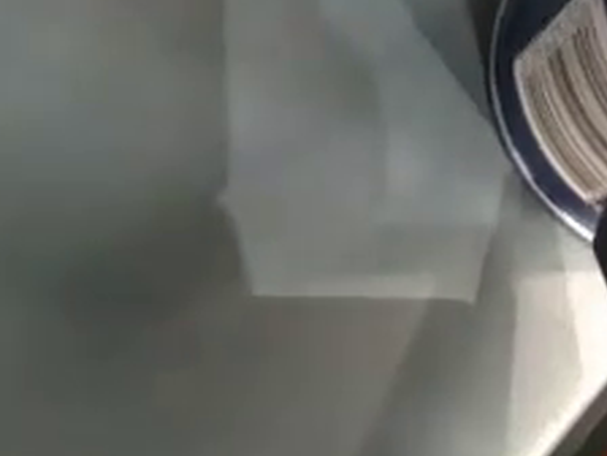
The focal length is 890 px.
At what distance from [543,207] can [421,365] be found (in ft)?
0.112

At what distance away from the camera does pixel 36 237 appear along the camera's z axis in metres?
0.152

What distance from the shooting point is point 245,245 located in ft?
0.504

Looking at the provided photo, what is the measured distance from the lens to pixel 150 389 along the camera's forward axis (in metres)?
0.148

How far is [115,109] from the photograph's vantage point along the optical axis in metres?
0.156

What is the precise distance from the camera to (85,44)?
158 mm

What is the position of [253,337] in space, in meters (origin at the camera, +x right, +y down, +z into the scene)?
(-0.009, 0.019, 0.151)

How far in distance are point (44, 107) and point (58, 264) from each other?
2.9cm

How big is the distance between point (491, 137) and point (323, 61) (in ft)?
0.105

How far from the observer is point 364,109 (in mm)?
159

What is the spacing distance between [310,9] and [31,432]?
8.9 centimetres

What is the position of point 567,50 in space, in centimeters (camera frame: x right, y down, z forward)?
(3.6, -2.4, 12.9)

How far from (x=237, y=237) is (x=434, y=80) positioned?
0.044 metres

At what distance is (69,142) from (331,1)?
0.053 meters

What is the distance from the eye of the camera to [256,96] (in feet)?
0.518

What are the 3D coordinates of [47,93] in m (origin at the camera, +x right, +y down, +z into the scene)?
(-0.046, -0.024, 0.156)

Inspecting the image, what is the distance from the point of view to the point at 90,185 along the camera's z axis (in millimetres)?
154

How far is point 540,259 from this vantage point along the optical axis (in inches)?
6.15
